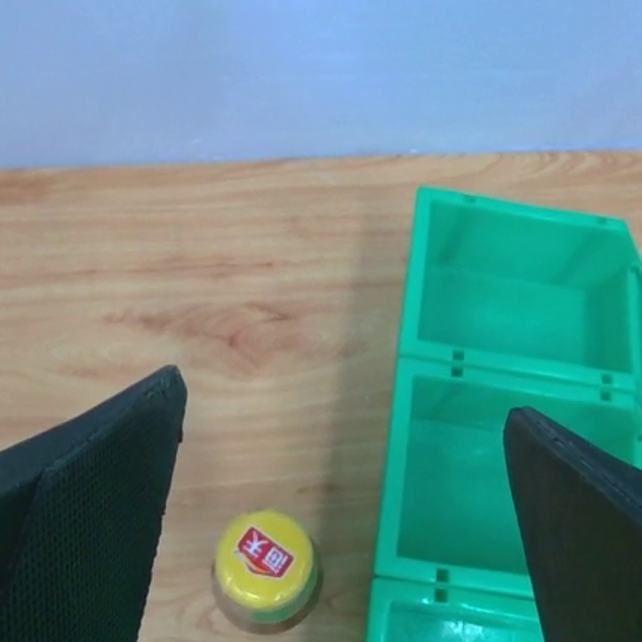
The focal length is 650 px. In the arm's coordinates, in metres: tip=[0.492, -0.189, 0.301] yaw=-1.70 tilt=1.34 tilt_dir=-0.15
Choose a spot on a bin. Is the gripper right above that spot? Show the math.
Bin: pixel (514, 309)
Going straight down, the gripper lands at: (301, 564)
Gap right in the image: about 0.150 m
Gap up in the image: about 0.182 m
Image right, in the arm's axes = (cos(yaw), sin(yaw)) = (cos(-1.70), sin(-1.70)) = (-0.129, -0.992)
Image up, in the arm's axes = (-sin(yaw), cos(yaw)) = (0.992, -0.129)
Move = gap right * image right + gap up * image up = 0.150 * (-0.129, -0.992) + 0.182 * (0.992, -0.129) = (0.161, -0.172) m
Target = tip + move = (0.492, -0.189) + (0.161, -0.172) = (0.653, -0.361) m
Distance to move = sqrt(0.161^2 + (-0.172)^2) = 0.236 m
Lined up (within 0.02 m)? 0.236 >= 0.02, so no
